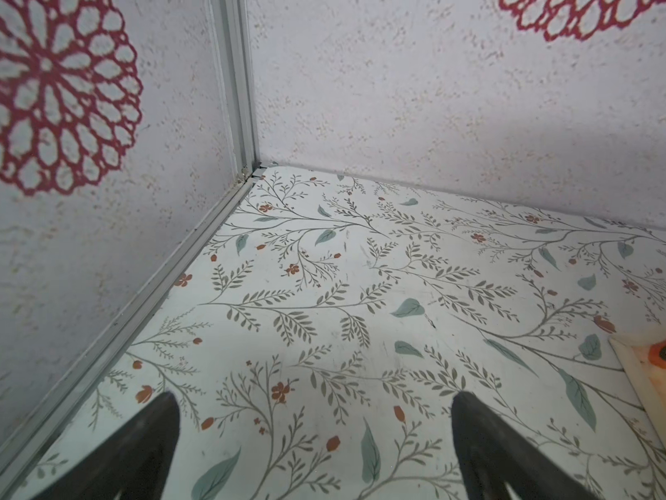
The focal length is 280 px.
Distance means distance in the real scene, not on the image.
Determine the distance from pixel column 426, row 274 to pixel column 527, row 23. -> 26.8 cm
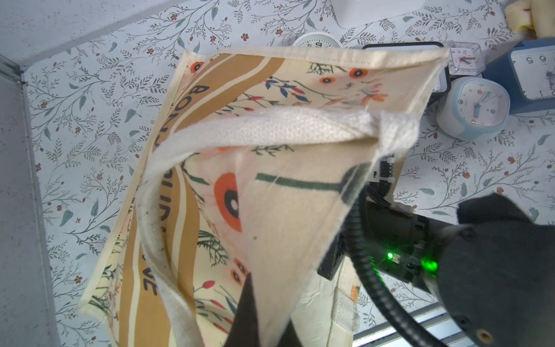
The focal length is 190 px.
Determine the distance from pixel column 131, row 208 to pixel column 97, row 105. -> 22.8 cm
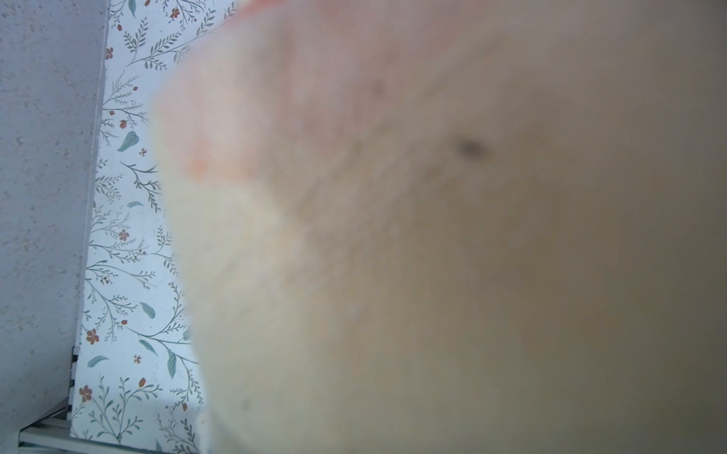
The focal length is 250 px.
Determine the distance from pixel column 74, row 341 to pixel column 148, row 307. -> 17.0 cm
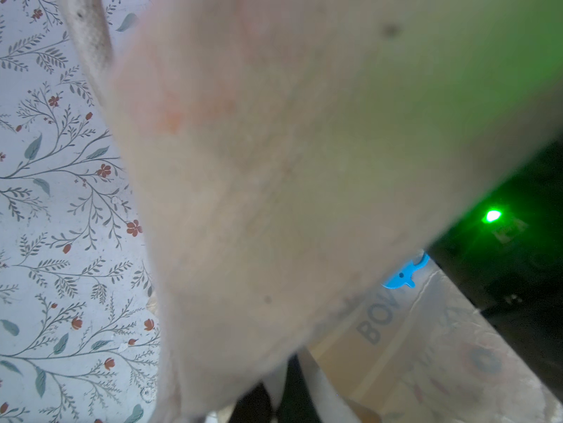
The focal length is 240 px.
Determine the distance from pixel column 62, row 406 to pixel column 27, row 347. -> 7.4 cm
